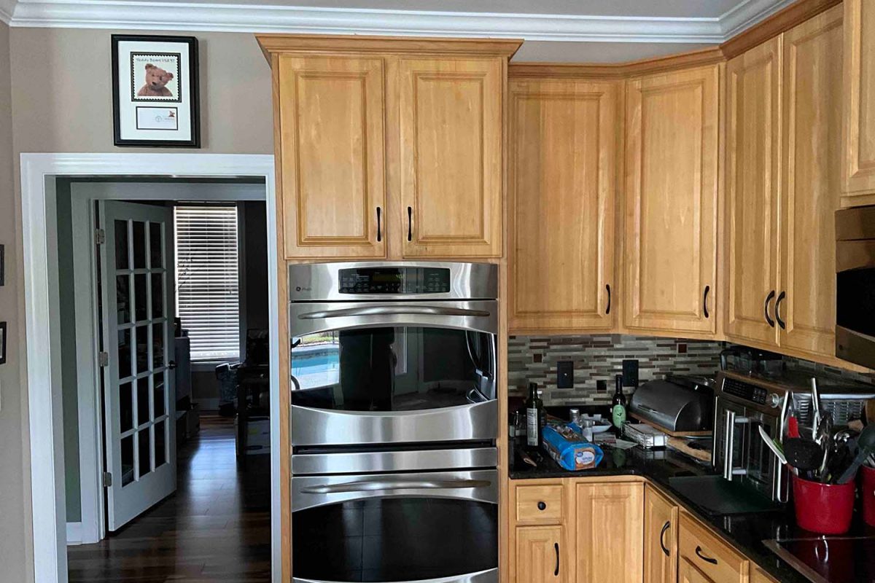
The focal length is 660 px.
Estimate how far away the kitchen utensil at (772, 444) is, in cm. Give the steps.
Opposite edges: (757, 426), (788, 463)
Physical size ≈ 14.3 cm
Size in pixels = √((788 − 757)² + (463 − 426)²) = 48 px
Distance from the camera = focal length × physical size / size in pixels = 660 × 14.3 / 48 = 196.6 cm
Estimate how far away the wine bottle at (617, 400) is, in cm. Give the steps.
Opposite edges: (620, 374), (619, 435)
Physical size ≈ 26.4 cm
Size in pixels = √((620 − 619)² + (435 − 374)²) = 61 px
Distance from the camera = focal length × physical size / size in pixels = 660 × 26.4 / 61 = 285.6 cm
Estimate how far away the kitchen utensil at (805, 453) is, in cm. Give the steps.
Opposite edges: (783, 454), (824, 454)
Physical size ≈ 11.6 cm
Size in pixels = 824 − 783 = 41 px
Distance from the camera = focal length × physical size / size in pixels = 660 × 11.6 / 41 = 186.7 cm
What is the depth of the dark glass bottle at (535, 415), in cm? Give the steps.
Opposite edges: (534, 382), (534, 448)
Physical size ≈ 26.5 cm
Size in pixels = 448 − 382 = 66 px
Distance from the camera = focal length × physical size / size in pixels = 660 × 26.5 / 66 = 265.0 cm
